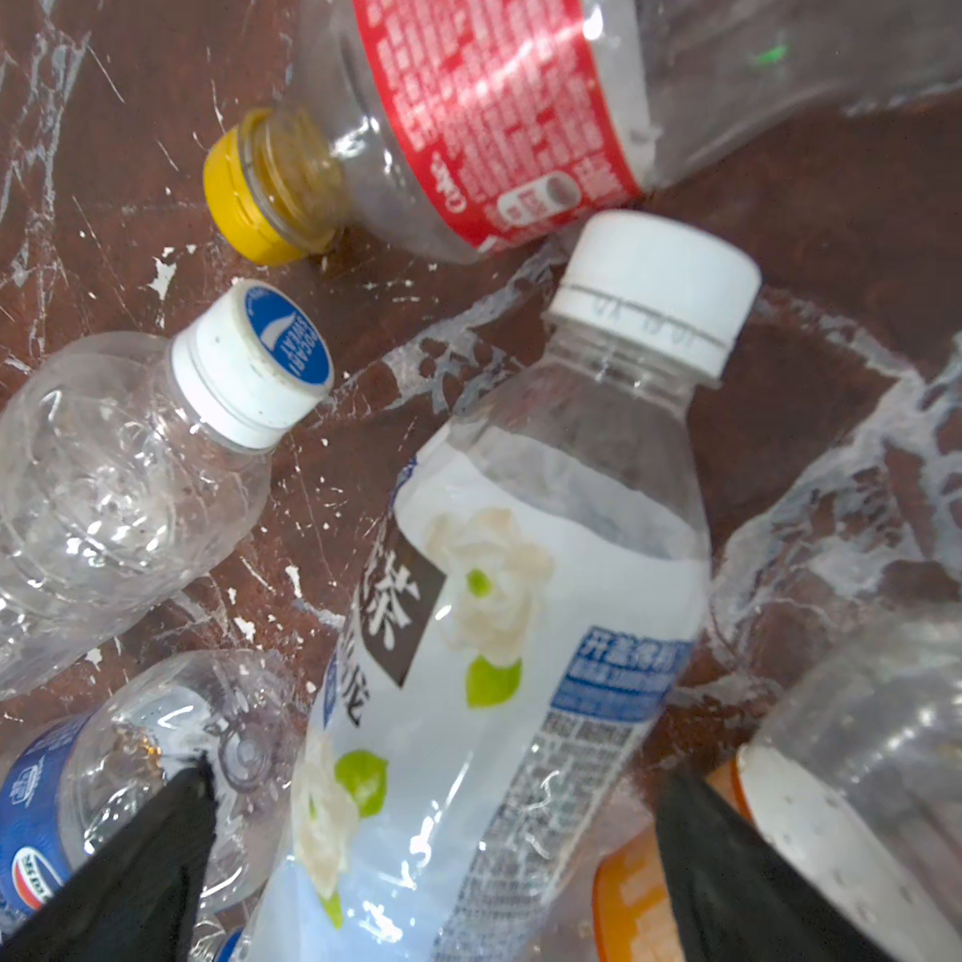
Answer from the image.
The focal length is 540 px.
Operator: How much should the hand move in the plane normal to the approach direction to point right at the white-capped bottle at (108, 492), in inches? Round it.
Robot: 3 to the left / 1 up
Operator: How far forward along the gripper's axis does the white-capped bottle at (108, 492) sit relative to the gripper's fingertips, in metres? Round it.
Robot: 0.05
